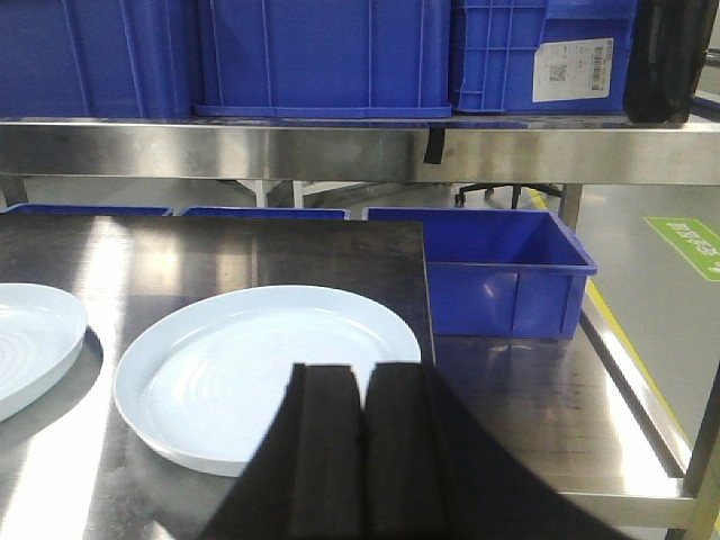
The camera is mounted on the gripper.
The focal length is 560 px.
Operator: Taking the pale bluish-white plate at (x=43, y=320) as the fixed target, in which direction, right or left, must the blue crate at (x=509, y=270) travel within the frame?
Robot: left
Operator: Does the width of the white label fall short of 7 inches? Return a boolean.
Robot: True
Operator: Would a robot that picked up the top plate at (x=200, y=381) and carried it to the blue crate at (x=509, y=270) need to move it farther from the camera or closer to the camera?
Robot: farther
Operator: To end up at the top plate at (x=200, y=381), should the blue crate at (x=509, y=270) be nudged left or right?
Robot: left
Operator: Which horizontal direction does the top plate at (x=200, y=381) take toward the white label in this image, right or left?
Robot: right
